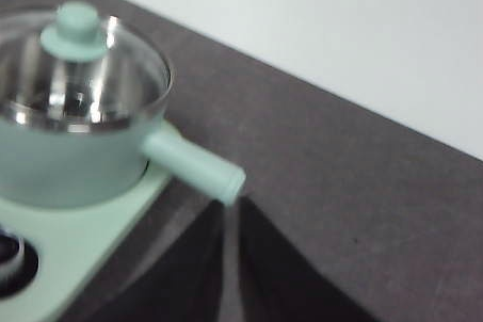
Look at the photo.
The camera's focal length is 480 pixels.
the pot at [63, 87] lateral side vs the fingertips - Left
forward reach from the jaw tips to the pot - 0.28 m
